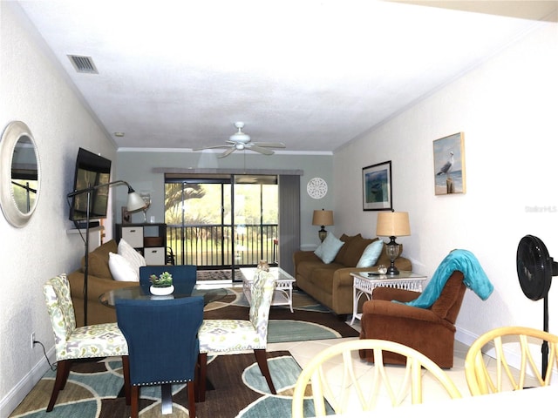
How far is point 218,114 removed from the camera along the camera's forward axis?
521 cm

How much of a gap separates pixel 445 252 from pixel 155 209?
5138 millimetres

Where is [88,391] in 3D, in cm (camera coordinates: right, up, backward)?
(-135, -129, -295)

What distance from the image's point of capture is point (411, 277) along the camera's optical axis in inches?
174

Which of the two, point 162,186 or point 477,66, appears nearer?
point 477,66

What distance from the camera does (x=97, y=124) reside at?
5426mm

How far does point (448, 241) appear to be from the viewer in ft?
13.9

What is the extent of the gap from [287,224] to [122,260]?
416cm

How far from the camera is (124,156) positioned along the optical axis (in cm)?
745

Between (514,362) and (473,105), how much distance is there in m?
2.22

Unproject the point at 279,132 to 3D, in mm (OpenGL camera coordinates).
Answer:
(7, 1161, -6344)

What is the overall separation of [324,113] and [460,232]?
7.19 feet

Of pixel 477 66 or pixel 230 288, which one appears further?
pixel 230 288

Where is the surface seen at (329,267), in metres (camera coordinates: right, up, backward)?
(0.73, -0.85, -6.04)

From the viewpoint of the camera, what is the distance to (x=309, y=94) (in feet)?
14.5

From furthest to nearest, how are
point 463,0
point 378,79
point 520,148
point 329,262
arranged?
point 329,262 → point 378,79 → point 520,148 → point 463,0

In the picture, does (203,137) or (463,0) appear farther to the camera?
(203,137)

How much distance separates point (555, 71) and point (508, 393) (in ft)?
8.50

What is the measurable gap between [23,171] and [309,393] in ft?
7.93

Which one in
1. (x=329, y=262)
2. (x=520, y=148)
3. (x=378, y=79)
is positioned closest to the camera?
(x=520, y=148)

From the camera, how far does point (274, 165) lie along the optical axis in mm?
7941

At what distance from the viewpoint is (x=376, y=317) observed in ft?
10.9

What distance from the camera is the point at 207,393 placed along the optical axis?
293cm
